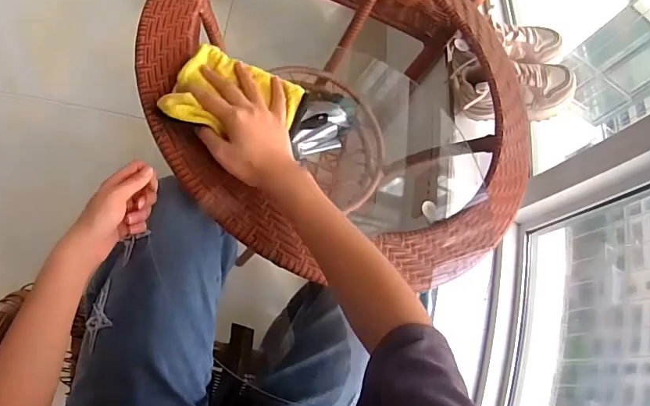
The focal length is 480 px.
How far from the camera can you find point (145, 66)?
50.1cm

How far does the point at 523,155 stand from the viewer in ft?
2.171

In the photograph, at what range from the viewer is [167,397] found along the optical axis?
46.7cm

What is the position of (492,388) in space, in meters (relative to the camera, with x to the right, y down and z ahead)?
(0.306, 0.293, 0.745)

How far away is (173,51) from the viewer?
0.518 meters

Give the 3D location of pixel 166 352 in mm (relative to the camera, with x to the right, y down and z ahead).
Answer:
(-164, 159, 472)

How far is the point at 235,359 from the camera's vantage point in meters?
0.562

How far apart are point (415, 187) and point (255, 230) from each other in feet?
1.660

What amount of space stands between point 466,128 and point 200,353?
653 mm

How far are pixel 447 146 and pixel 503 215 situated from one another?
1.007ft

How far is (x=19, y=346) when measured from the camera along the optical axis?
30.1 cm

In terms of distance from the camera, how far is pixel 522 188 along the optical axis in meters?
0.649

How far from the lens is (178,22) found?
1.748 feet

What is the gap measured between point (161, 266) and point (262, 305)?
2.642 feet

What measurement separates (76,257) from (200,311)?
0.539 ft

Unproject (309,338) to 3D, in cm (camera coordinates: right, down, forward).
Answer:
(-1.5, 15.8, 55.6)

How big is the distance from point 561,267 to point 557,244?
0.046 m

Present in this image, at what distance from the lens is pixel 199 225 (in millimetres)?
507
